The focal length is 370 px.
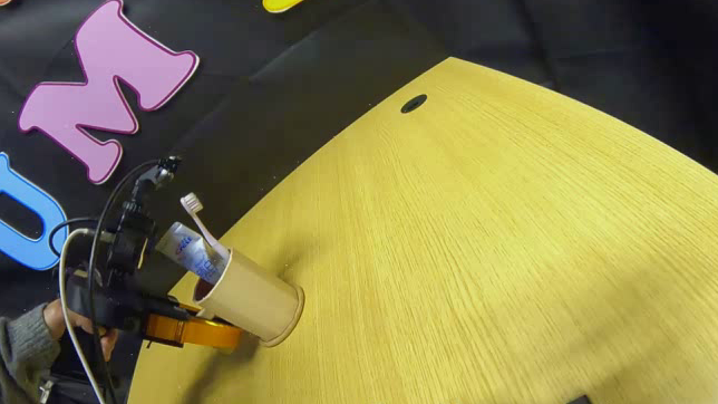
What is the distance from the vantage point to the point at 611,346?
131 mm

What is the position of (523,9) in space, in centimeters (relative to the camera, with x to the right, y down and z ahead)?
(27.2, -40.5, 50.5)

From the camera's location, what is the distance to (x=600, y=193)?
0.665ft

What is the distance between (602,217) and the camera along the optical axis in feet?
0.621

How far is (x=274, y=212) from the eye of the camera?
0.681 m

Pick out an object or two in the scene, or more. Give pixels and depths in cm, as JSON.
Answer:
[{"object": "wooden table", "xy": [525, 268], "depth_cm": 20.8}, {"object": "cup", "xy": [251, 296], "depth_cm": 33.9}]

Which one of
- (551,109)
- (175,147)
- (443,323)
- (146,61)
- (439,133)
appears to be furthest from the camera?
(175,147)

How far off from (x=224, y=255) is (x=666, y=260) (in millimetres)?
375

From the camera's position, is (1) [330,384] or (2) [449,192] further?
(2) [449,192]

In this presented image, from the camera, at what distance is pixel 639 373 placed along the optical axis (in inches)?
4.33

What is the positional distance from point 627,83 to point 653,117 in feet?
0.293

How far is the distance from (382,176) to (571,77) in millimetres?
417

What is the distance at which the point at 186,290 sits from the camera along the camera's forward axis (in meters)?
0.781

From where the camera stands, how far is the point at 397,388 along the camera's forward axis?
0.681 feet

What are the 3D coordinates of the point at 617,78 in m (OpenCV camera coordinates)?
(0.433, -0.270, 0.475)

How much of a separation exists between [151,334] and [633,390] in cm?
41.4

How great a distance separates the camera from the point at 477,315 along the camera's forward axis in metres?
0.209

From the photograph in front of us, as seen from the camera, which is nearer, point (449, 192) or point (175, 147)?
point (449, 192)
